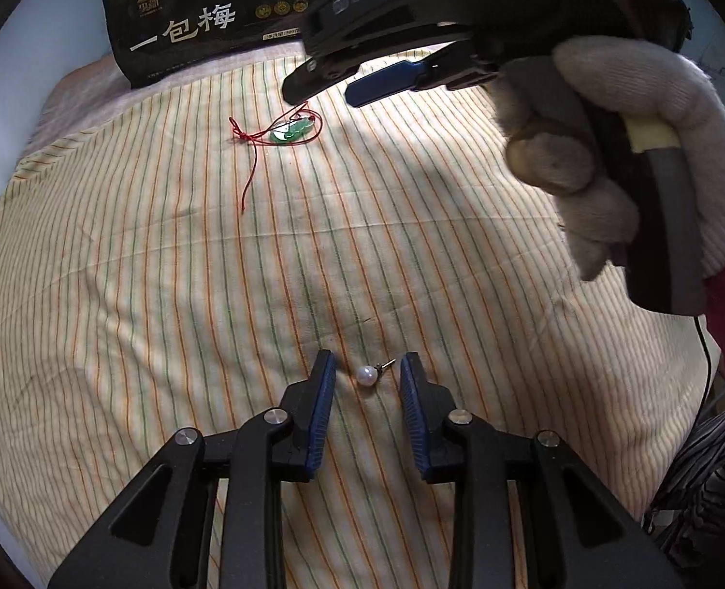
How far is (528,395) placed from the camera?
13.0cm

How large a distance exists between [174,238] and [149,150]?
87 mm

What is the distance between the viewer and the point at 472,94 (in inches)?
8.63

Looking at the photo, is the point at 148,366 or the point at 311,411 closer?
the point at 311,411

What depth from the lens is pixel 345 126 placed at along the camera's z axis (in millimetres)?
177

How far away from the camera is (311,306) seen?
0.430 feet

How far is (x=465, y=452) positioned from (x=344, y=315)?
8.2 centimetres

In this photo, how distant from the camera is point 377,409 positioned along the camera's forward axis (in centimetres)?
12.0

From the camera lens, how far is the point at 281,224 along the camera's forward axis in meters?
0.143

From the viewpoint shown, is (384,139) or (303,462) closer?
(303,462)

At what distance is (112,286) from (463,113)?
0.276 m

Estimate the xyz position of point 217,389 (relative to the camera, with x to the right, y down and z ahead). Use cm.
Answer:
(-6.2, 4.1, 11.2)

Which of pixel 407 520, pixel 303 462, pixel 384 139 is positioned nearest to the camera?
pixel 303 462

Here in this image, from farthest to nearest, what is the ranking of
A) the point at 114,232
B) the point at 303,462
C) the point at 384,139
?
the point at 384,139 → the point at 114,232 → the point at 303,462

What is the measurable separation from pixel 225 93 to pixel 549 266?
0.267 metres

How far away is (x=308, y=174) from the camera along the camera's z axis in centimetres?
15.7

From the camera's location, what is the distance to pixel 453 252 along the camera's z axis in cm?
15.1

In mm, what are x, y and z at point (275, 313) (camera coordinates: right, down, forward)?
(-38, 8, 128)

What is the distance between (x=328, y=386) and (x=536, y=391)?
109mm

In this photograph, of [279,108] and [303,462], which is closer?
[303,462]

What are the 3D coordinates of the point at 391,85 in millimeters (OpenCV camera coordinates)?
(17, -122, 142)

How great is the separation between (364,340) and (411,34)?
0.125m

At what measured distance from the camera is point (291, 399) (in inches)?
3.43
